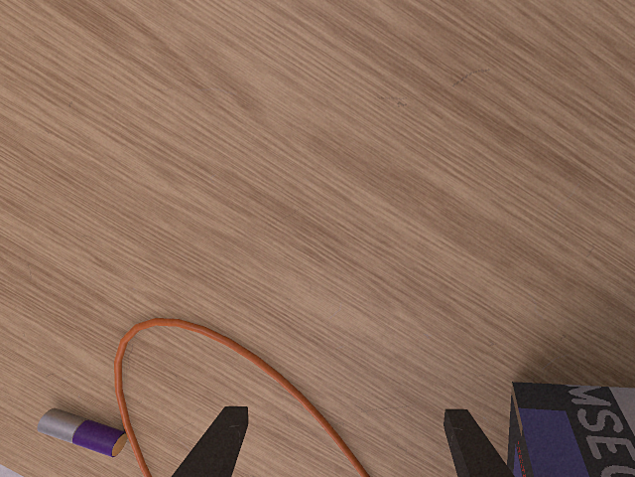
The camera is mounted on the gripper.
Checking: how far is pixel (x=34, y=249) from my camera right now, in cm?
Depth: 20.7 cm.
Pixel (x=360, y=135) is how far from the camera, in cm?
Roughly 13.7 cm.
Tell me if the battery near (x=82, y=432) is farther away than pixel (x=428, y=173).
Yes
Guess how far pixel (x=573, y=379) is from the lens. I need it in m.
Somewhere near 0.153 m.
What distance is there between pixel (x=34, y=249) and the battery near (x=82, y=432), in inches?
That's roughly 4.7 in.
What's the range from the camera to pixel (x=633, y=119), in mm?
110 mm.
